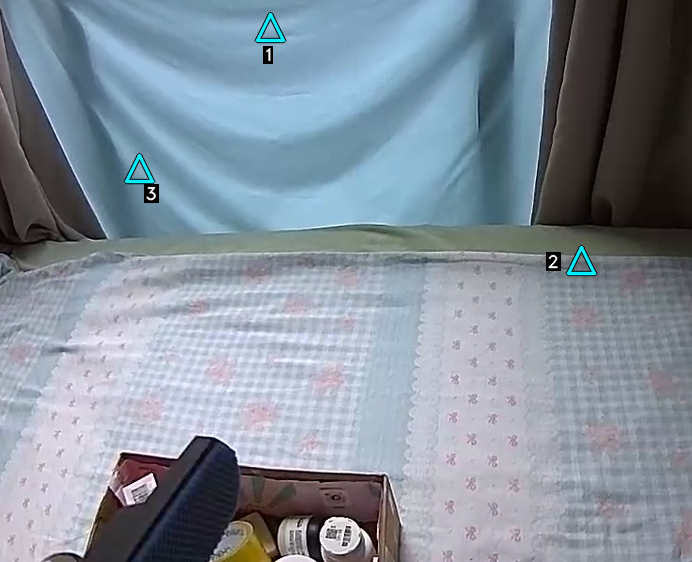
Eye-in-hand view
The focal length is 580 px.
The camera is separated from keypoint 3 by 1.314 meters.
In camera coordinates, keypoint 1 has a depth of 1.049 meters.
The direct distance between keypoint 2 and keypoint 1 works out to 0.726 meters.
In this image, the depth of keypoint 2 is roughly 0.838 meters.
